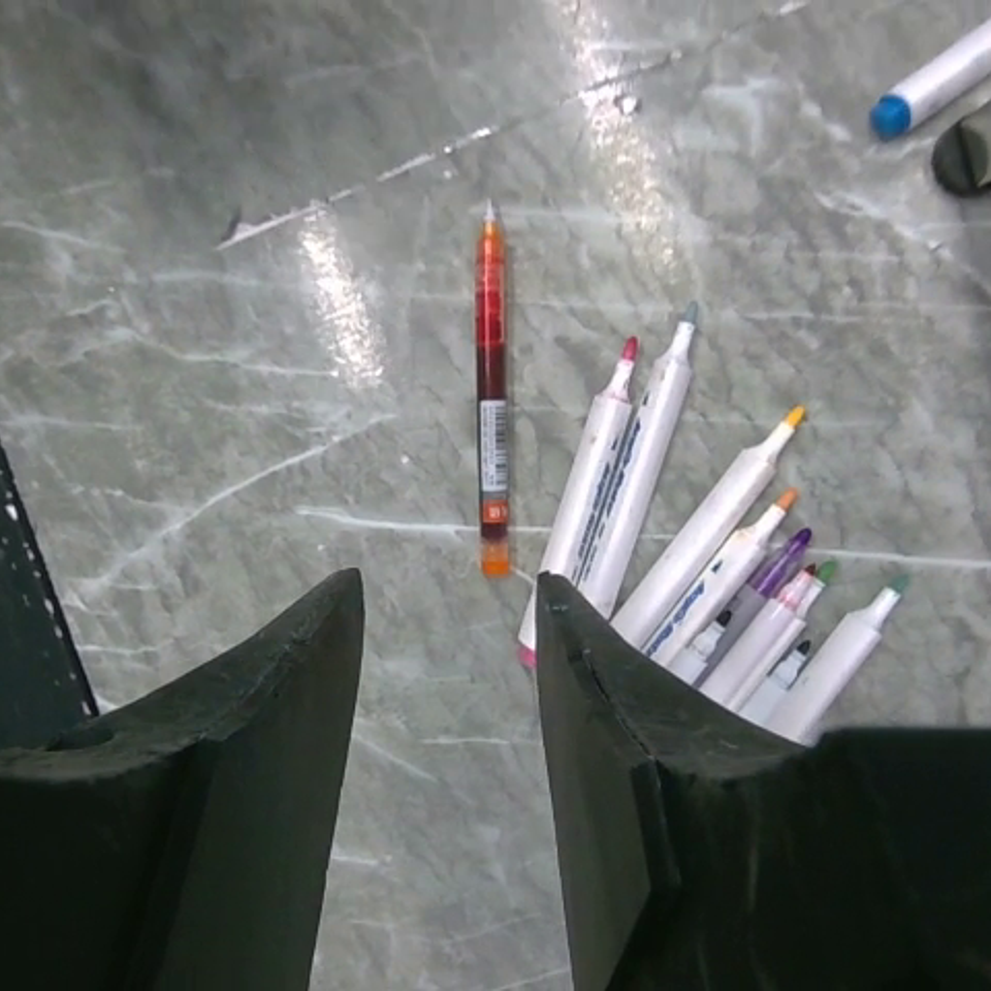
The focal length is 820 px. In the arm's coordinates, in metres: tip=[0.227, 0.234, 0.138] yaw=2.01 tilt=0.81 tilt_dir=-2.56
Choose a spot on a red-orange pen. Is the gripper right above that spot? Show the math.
Red-orange pen: pixel (492, 401)
Where the gripper would land: (521, 516)
Gap right in the picture ≈ -0.009 m
Gap up in the picture ≈ 0.038 m
Picture right, in the arm's axes = (cos(yaw), sin(yaw)) = (cos(2.01), sin(2.01)) = (-0.425, 0.905)
Picture up, in the arm's axes = (-sin(yaw), cos(yaw)) = (-0.905, -0.425)
Move = gap right × picture right + gap up × picture up = -0.009 × (-0.425, 0.905) + 0.038 × (-0.905, -0.425) = (-0.031, -0.024) m
New position = tip + move = (0.227, 0.234) + (-0.031, -0.024) = (0.196, 0.210) m
Distance to move = √((-0.031)² + (-0.024)²) = 0.039 m
Lined up (within 0.02 m)? 0.039 ≥ 0.02, so no
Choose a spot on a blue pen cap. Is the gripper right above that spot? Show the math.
Blue pen cap: pixel (892, 114)
Where the gripper would land: (521, 516)
Gap right in the picture ≈ 0.112 m
Gap up in the picture ≈ 0.122 m
Picture right, in the arm's axes = (cos(yaw), sin(yaw)) = (cos(2.01), sin(2.01)) = (-0.425, 0.905)
Picture up, in the arm's axes = (-sin(yaw), cos(yaw)) = (-0.905, -0.425)
Move = gap right × picture right + gap up × picture up = 0.112 × (-0.425, 0.905) + 0.122 × (-0.905, -0.425) = (-0.158, 0.050) m
New position = tip + move = (0.227, 0.234) + (-0.158, 0.050) = (0.069, 0.284) m
Distance to move = √((-0.158)² + 0.050²) = 0.166 m
Lined up (within 0.02 m)? 0.166 ≥ 0.02, so no
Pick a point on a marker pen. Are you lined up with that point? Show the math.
Marker pen: pixel (608, 418)
Where the gripper would land: (521, 516)
Gap right in the picture ≈ 0.029 m
Gap up in the picture ≈ 0.033 m
Picture right, in the arm's axes = (cos(yaw), sin(yaw)) = (cos(2.01), sin(2.01)) = (-0.425, 0.905)
Picture up, in the arm's axes = (-sin(yaw), cos(yaw)) = (-0.905, -0.425)
Move = gap right × picture right + gap up × picture up = 0.029 × (-0.425, 0.905) + 0.033 × (-0.905, -0.425) = (-0.042, 0.012) m
New position = tip + move = (0.227, 0.234) + (-0.042, 0.012) = (0.185, 0.246) m
Distance to move = √((-0.042)² + 0.012²) = 0.044 m
Lined up (within 0.02 m)? 0.044 ≥ 0.02, so no
